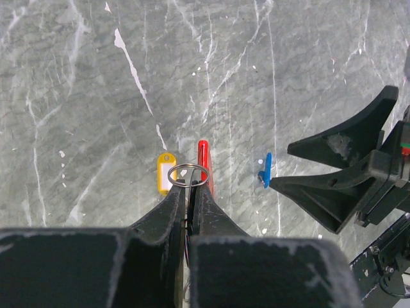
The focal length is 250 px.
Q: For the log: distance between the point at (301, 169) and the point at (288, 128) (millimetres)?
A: 64 millimetres
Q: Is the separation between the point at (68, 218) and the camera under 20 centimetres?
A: No
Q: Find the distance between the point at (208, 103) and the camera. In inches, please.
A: 12.4 inches
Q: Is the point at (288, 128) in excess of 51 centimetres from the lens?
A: No
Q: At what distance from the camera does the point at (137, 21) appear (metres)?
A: 0.284 metres
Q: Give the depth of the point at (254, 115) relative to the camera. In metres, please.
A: 0.344 metres
